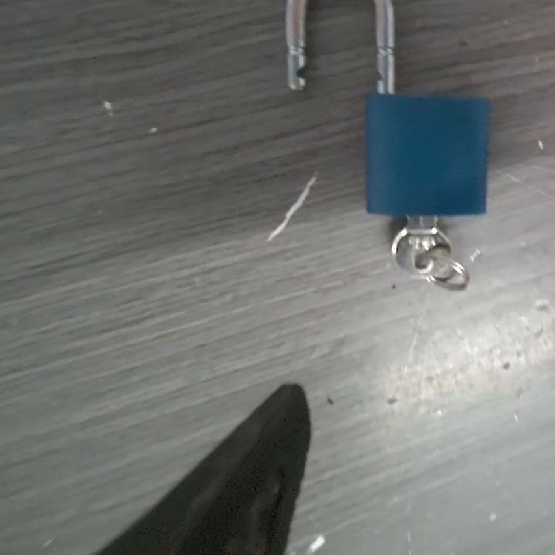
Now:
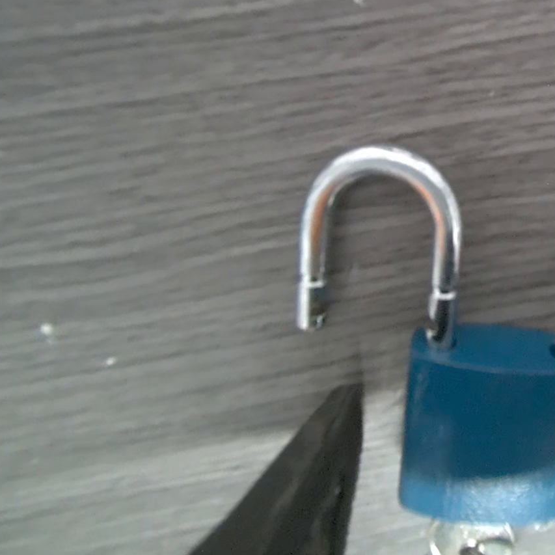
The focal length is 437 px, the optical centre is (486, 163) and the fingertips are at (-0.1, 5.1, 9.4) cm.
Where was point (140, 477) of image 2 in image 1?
[175, 225]
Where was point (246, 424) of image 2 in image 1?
[254, 178]
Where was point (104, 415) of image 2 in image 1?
[148, 173]
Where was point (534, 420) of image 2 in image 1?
[454, 132]
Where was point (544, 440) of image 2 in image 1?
[462, 146]
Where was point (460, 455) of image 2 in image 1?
[405, 160]
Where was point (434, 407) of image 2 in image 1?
[383, 127]
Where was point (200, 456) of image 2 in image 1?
[221, 205]
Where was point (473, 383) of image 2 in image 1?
[410, 107]
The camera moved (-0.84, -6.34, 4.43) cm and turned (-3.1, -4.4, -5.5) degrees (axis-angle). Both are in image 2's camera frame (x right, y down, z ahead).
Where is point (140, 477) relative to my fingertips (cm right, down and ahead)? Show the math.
Match in image 1: (175, 225)
Lens distortion: small
Without the rotation = (175, 225) rotated by (3.1, 4.4, 5.5) degrees = (221, 172)
Shift in y = 172 - 477 = -305 px
Pixels from centre = 172 - 163 = 9 px
Depth = (focal length * move down - pixels from centre * move ahead) / shift = (437 * (-6.34) - 9 * 4.43) / (-305) = (-2770.58 - 39.87) / (-305) = -2810.45 / (-305) = 9.2 cm
Right of the camera ≈ -7.3 cm
Down from the camera ≈ 6.2 cm
Offset = (right, down, depth) - fingertips = (-7.3, 6.2, 9.2) - (-0.1, 5.1, 9.4) = (-7.2, 1.1, -0.2) cm
Between the fingers? no
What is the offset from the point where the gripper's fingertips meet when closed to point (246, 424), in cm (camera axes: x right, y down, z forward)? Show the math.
Match in image 1: (254, 178)
Lens distortion: small
Without the rotation = (254, 178) rotated by (3.1, 4.4, 5.5) degrees = (296, 134)
Shift in y = 134 - 424 = -290 px
Pixels from centre = 134 - 163 = -29 px
Depth = (focal length * move down - pixels from centre * move ahead) / shift = (437 * (-6.34) - (-29) * 4.43) / (-290) = (-2770.58 - (-128.47)) / (-290) = -2642.11 / (-290) = 9.1 cm
Right of the camera ≈ -5.0 cm
Down from the camera ≈ 5.1 cm
Offset = (right, down, depth) - fingertips = (-5.0, 5.1, 9.1) - (-0.1, 5.1, 9.4) = (-4.9, 0.0, -0.3) cm
Between the fingers? maybe
